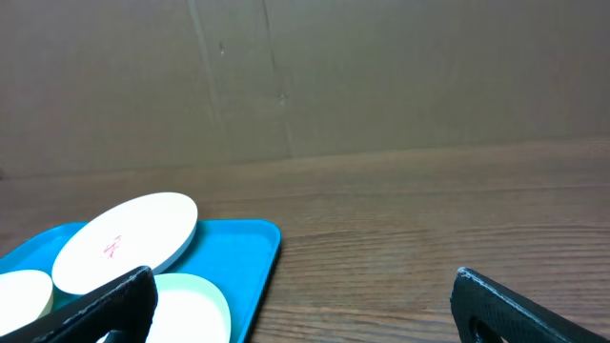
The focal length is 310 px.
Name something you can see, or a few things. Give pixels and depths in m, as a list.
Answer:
- tray [254, 250]: 0.390 m
- blue-green plate [191, 305]: 0.319 m
- white plate [126, 241]: 0.436 m

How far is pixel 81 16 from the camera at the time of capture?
0.608 meters

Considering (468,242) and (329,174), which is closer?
(468,242)

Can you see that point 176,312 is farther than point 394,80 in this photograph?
No

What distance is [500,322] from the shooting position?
72 mm

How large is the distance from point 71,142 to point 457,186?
851 mm

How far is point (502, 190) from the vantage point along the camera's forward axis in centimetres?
42.3

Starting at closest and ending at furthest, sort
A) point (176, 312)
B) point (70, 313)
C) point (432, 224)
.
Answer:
point (70, 313)
point (176, 312)
point (432, 224)

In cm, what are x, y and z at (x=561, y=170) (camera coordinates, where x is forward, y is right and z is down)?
(44.3, 37.6, 0.0)

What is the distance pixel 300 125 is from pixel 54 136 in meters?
0.622

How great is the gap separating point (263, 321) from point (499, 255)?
252mm

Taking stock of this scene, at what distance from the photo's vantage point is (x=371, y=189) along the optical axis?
0.485 meters

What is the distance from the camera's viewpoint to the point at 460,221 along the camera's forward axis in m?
0.380

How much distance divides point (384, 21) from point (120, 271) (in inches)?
21.05

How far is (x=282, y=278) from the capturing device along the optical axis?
34.3 cm

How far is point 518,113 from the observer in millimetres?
527

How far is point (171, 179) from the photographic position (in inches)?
25.47

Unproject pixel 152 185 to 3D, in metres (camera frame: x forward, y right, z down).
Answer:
(0.637, -0.309, 0.031)
